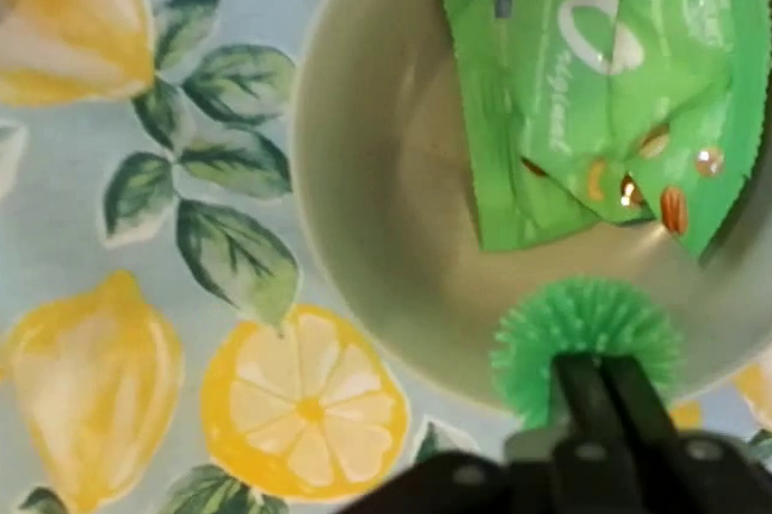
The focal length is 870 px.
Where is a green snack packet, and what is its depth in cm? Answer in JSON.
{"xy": [619, 87], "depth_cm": 23.6}
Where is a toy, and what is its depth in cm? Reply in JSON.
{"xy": [553, 332], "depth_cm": 17.2}
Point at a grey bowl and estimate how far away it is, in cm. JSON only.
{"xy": [363, 148], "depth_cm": 25.3}
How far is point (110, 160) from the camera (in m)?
0.27
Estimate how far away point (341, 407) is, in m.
0.31
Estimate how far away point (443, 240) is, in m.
0.28
